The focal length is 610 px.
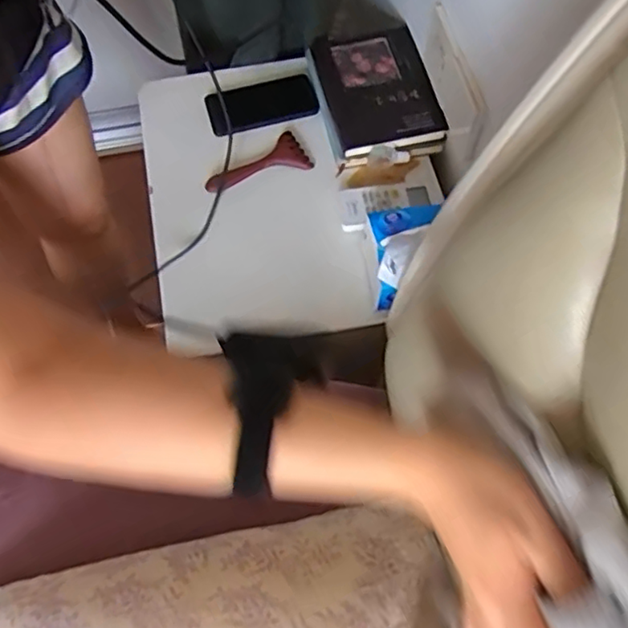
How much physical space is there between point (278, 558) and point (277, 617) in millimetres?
44

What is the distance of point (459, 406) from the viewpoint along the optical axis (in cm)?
34.8

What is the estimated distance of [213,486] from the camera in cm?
33.5

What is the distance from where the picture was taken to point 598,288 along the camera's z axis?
313 millimetres

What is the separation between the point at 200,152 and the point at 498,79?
1.292 feet

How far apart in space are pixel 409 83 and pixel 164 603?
0.695 metres

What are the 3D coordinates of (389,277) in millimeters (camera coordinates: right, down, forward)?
(81, -39, 650)

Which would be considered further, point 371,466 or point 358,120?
point 358,120

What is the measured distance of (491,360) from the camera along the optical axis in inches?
14.53

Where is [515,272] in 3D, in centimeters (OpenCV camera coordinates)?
(12.0, -2.5, 36.2)

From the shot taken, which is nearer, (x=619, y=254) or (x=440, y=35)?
(x=619, y=254)

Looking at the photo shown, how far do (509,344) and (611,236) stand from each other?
87 millimetres

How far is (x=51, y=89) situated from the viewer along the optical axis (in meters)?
0.640

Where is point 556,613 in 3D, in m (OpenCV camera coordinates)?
(0.112, 0.139, 0.280)

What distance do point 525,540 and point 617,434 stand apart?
0.068 meters

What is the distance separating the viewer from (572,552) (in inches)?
11.62

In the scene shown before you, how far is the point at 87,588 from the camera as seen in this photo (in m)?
0.469

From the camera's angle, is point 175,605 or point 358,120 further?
point 358,120

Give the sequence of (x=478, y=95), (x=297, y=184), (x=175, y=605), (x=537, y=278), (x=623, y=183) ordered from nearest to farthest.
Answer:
(x=623, y=183) < (x=537, y=278) < (x=175, y=605) < (x=478, y=95) < (x=297, y=184)

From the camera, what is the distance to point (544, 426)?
32.8 centimetres

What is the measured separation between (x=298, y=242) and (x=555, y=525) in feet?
2.281

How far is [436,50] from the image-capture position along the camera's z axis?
2.473ft

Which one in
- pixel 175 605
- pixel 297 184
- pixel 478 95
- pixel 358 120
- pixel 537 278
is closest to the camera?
pixel 537 278
